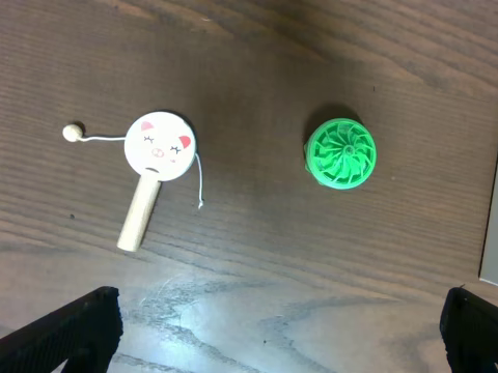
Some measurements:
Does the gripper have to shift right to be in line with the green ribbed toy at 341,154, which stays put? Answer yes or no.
Yes.

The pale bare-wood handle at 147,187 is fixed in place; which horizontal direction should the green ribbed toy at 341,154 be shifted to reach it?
left

